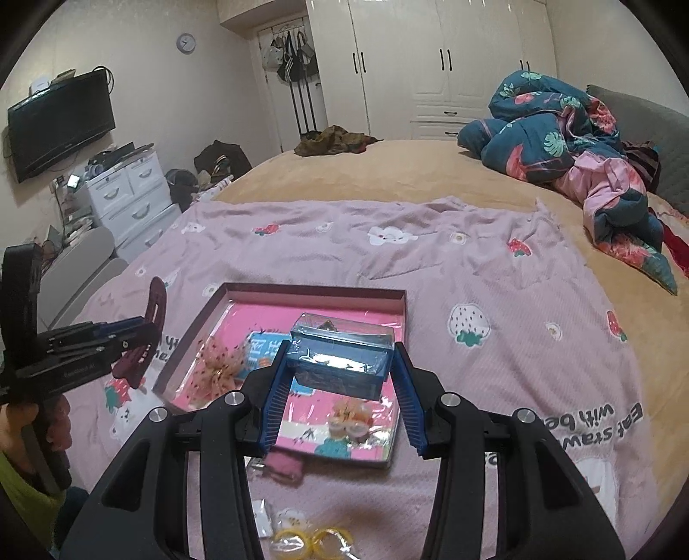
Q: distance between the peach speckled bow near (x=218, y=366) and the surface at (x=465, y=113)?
Best guess: 265.9 centimeters.
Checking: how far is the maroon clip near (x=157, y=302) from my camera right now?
Approximately 20.0 centimeters.
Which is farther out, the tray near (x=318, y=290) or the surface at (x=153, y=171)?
It would be the surface at (x=153, y=171).
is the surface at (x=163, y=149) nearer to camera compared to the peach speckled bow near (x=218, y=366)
no
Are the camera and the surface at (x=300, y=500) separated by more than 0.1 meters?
yes
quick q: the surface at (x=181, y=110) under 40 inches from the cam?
no
